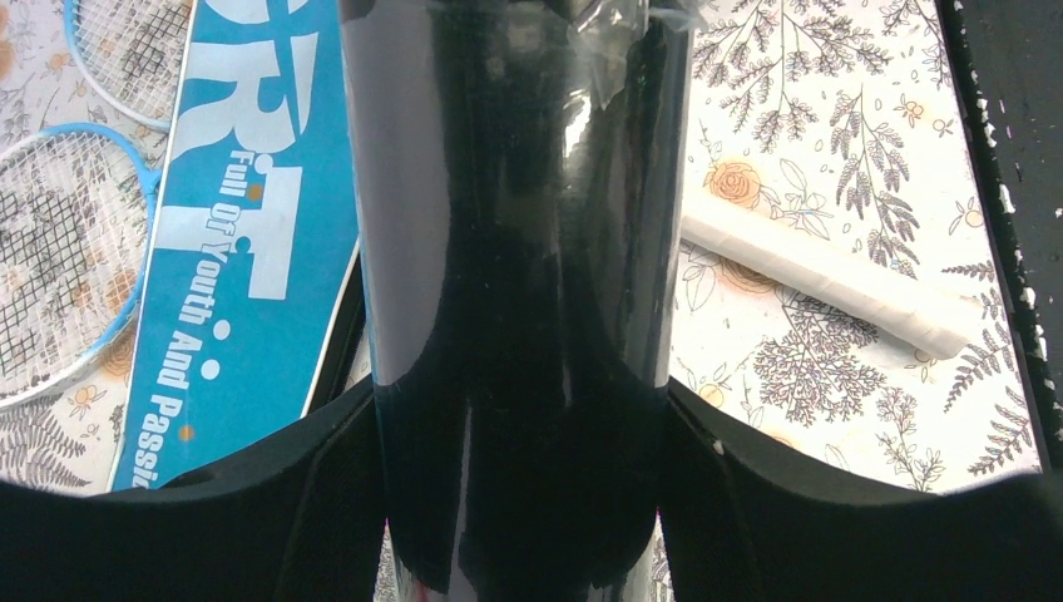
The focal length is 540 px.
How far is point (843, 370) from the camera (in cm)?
26.7
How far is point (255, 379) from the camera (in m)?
0.312
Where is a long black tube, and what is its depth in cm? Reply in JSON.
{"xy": [518, 172], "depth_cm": 7.9}
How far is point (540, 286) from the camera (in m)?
0.085
